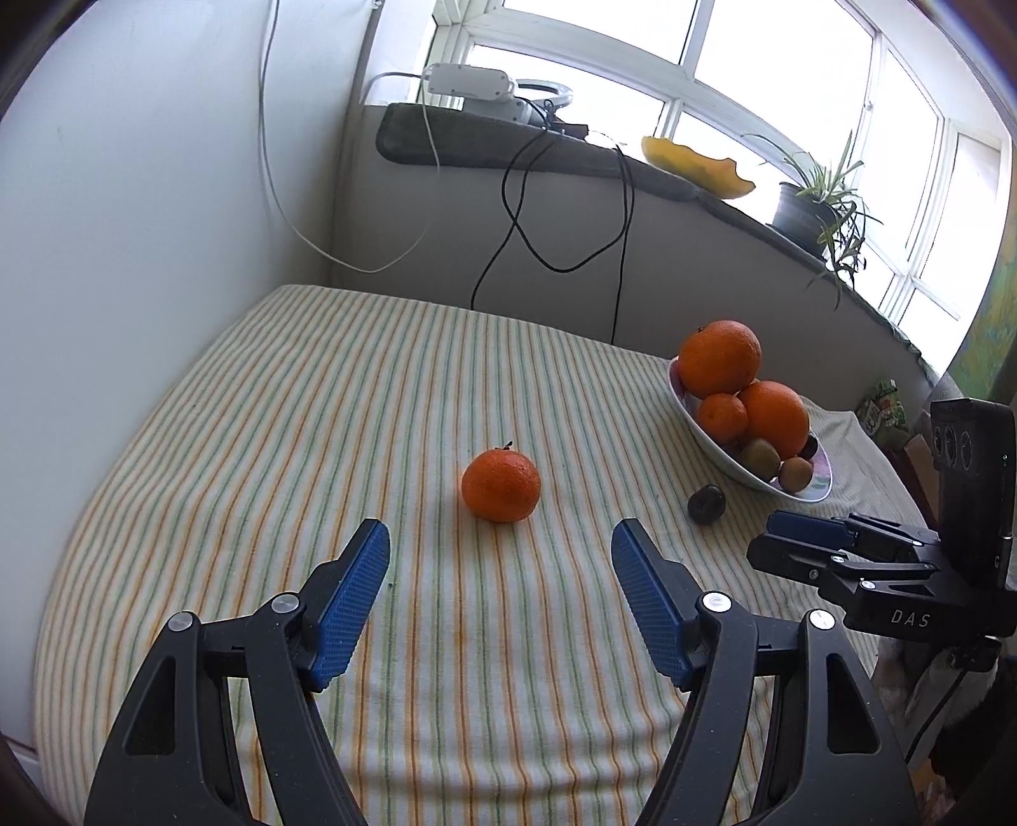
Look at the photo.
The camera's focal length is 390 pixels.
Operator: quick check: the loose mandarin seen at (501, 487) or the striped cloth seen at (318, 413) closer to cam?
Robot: the loose mandarin
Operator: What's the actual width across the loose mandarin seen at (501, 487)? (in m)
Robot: 0.04 meters
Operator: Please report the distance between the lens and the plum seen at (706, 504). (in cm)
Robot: 21 centimeters
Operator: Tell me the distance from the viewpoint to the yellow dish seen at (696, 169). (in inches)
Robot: 16 inches
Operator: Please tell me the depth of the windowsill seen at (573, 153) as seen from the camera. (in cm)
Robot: 40 centimeters
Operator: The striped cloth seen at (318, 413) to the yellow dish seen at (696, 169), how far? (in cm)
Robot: 56 centimeters
